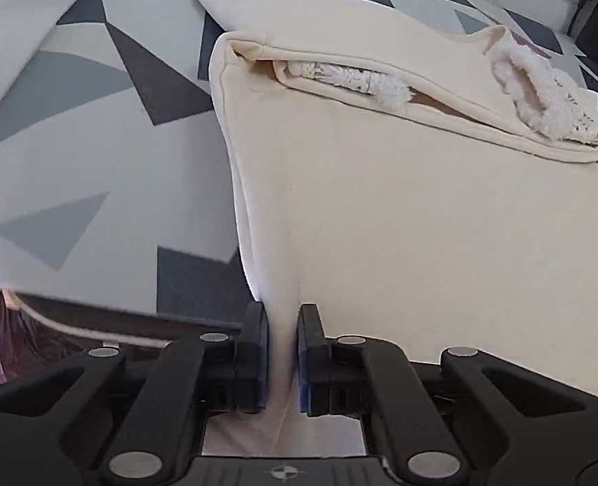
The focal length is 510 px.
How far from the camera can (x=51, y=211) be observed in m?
0.225

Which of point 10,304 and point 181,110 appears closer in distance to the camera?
point 10,304

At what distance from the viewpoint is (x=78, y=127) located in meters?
0.267

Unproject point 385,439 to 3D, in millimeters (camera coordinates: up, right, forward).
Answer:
(-29, 13, 71)

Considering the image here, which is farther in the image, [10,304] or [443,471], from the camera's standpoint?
[10,304]

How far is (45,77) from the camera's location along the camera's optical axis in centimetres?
28.6

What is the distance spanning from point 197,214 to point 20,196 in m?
0.090

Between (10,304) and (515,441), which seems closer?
(515,441)

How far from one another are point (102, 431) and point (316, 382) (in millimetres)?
45

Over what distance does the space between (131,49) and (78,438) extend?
0.323m

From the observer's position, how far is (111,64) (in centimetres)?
31.4

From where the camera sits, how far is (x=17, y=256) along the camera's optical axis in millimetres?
204

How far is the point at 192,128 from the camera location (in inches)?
11.53

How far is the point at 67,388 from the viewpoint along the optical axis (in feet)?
0.271

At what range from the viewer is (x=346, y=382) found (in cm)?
10.4

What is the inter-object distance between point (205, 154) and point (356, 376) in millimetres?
203

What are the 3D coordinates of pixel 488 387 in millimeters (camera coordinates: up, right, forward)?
(-26, 34, 84)

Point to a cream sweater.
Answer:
(453, 214)
